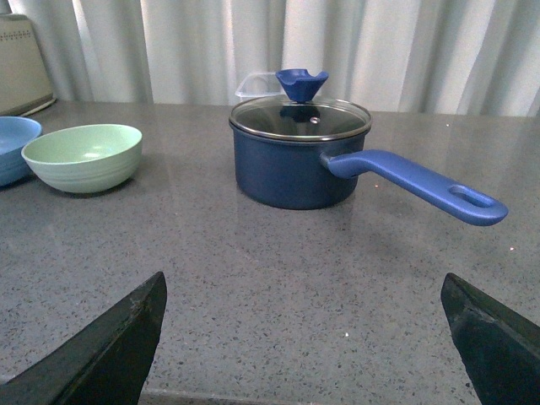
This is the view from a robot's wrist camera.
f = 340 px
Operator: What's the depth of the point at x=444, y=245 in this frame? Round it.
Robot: 0.34 m
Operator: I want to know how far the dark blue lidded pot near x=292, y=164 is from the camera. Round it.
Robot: 0.36 m
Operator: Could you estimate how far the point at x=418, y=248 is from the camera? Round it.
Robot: 0.33 m
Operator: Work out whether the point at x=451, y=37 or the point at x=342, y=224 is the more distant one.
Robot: the point at x=451, y=37
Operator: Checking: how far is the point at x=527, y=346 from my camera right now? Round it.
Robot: 0.07 m
